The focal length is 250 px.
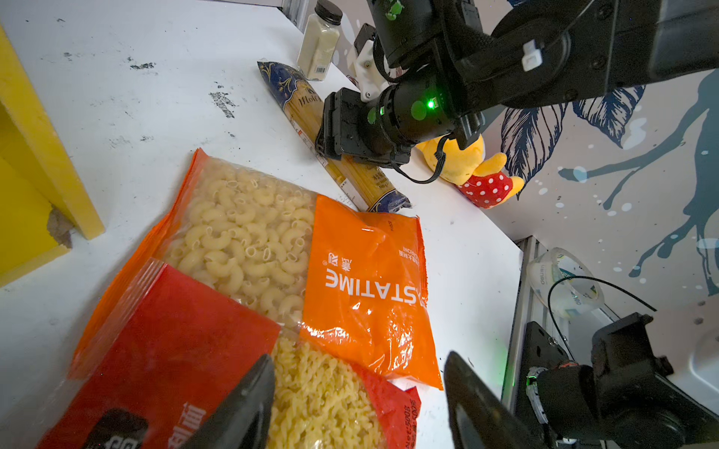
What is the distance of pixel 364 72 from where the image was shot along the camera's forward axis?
0.973ft

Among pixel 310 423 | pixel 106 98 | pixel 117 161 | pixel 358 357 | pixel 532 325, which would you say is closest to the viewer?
pixel 310 423

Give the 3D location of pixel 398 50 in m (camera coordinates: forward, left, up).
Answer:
(0.198, -0.032, 0.124)

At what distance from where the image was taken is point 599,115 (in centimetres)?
39.5

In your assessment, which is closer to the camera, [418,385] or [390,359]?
[390,359]

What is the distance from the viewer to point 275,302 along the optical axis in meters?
0.193

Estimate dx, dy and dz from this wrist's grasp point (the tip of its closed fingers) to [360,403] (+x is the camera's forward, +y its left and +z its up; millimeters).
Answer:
(82, -2, -71)

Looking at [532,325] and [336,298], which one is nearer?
[336,298]

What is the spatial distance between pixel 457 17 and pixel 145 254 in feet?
0.910

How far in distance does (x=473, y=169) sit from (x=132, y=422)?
1.568 feet

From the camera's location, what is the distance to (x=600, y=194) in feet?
1.444

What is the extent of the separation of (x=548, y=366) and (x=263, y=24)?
71.0 centimetres

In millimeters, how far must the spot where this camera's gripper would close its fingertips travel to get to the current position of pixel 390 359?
140

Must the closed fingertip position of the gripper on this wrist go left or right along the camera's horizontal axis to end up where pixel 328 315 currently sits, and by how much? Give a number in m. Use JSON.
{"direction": "left", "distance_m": 0.024}

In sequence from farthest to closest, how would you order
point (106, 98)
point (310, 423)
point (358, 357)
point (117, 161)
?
point (106, 98), point (117, 161), point (358, 357), point (310, 423)

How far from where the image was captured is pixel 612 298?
511 mm

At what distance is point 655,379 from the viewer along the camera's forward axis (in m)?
0.196

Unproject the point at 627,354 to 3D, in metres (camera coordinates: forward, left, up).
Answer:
(0.224, -0.240, -0.113)

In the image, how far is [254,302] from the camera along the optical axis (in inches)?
7.33

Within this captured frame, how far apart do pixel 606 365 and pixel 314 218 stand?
0.995 ft

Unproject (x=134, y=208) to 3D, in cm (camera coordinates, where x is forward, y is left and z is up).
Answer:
(22.0, 19.5, 0.9)

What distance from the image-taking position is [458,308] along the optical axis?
1.094 ft

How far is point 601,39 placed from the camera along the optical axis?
0.440 ft

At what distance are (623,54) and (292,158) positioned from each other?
1.005 feet

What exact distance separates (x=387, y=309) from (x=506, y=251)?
0.331m

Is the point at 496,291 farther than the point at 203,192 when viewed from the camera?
Yes

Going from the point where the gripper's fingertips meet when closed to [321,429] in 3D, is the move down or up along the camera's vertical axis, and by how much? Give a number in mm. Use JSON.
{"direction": "down", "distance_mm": 72}
